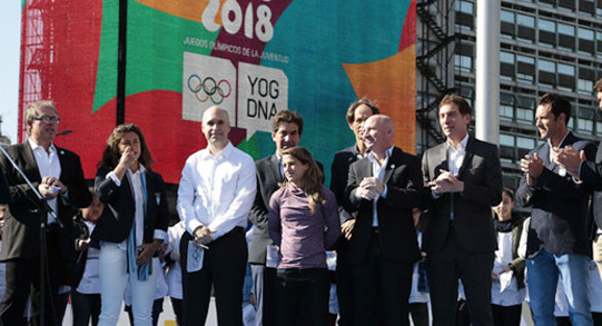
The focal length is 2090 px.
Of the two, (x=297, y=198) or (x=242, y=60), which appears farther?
(x=242, y=60)

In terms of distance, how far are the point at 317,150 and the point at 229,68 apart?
4.29 metres

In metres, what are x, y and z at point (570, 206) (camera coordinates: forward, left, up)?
(13.55, -1.75, -0.28)

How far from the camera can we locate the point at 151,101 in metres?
58.1

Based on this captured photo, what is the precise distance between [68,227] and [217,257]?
4.00 feet

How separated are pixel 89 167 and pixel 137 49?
3542 millimetres

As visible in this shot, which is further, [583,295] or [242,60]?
[242,60]

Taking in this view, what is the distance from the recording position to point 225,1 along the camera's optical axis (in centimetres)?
6052

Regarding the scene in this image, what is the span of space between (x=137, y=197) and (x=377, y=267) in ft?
6.29

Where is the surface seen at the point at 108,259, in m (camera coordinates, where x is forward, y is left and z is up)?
(13.79, 1.27, -0.64)

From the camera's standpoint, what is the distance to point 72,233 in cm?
1432

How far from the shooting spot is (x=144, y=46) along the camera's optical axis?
2290 inches

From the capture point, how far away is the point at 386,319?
1343 cm

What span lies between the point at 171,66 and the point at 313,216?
149 feet

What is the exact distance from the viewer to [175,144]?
5812 centimetres

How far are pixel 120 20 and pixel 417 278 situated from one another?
140ft

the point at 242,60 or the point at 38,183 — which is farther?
the point at 242,60

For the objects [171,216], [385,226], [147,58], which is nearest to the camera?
[385,226]

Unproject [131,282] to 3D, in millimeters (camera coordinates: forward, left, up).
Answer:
(14050, 1138, -801)

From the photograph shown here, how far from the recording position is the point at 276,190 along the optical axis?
14257mm

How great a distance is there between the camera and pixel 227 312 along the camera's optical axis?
13.6m

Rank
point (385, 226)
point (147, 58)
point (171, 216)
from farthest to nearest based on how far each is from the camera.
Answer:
point (171, 216)
point (147, 58)
point (385, 226)

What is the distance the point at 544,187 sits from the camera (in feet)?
44.3
